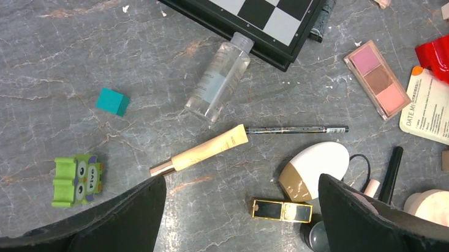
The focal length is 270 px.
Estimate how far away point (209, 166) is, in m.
0.339
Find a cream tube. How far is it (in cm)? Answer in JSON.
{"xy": [233, 137], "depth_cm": 32.9}
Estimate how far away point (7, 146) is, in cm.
31.0
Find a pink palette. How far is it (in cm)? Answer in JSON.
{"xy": [365, 61], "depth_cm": 36.4}
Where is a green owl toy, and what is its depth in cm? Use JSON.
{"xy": [76, 183], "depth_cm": 26.2}
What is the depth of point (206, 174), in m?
0.338
